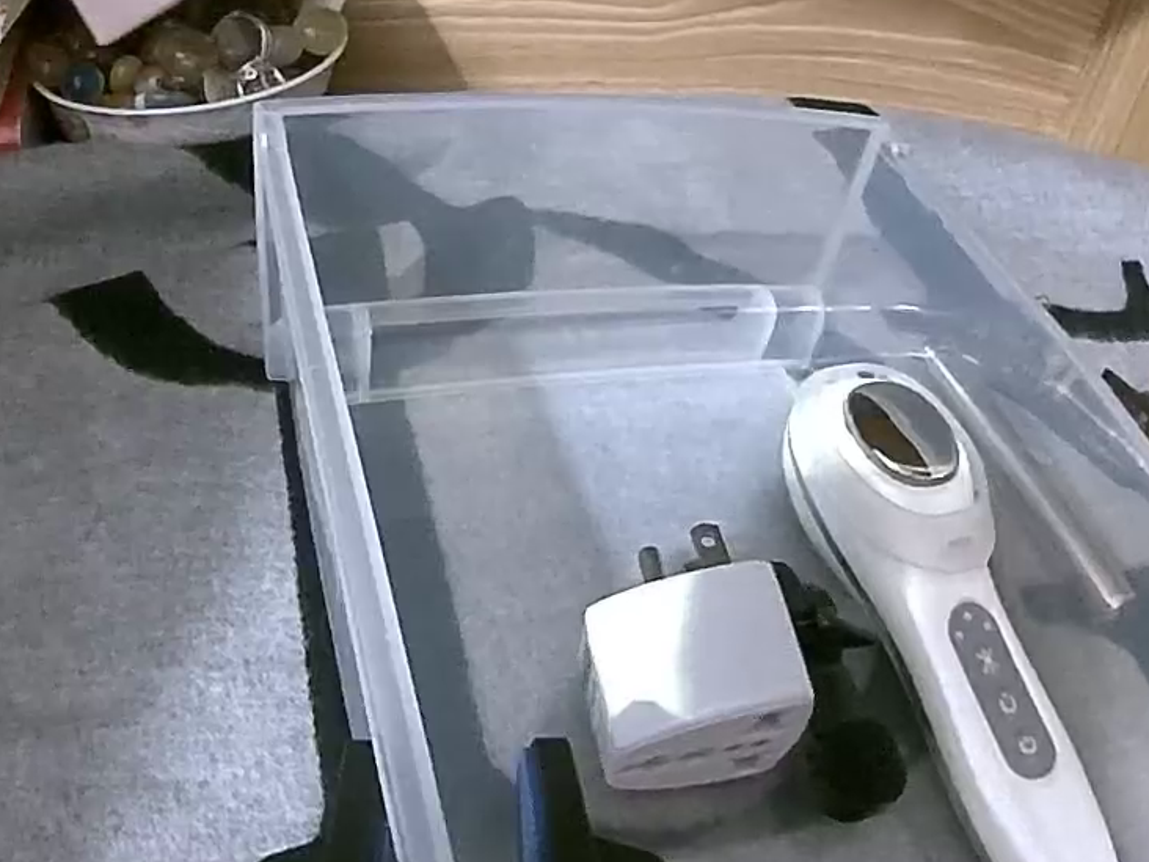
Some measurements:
camera range to the white plug adapter: 15.5 centimeters
the white plug adapter breadth: 3.8 centimeters
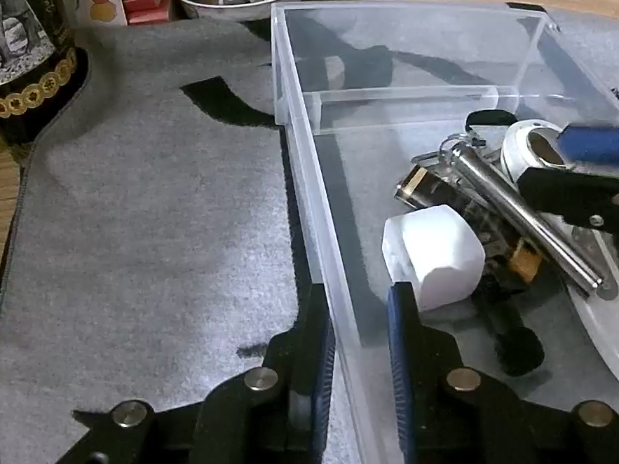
camera range to the white block: 15.8 centimeters
the white block breadth: 3.7 centimeters
